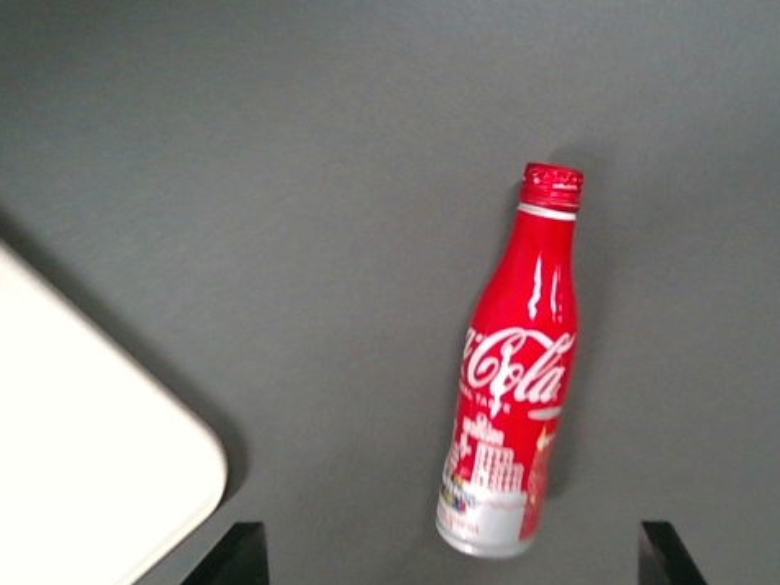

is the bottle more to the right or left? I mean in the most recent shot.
Right.
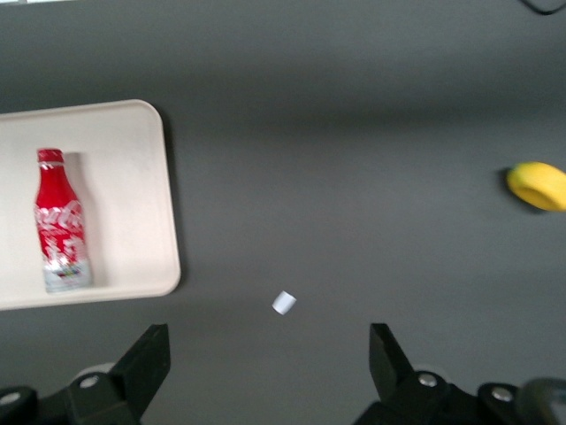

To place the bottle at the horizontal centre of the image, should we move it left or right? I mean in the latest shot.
Right.
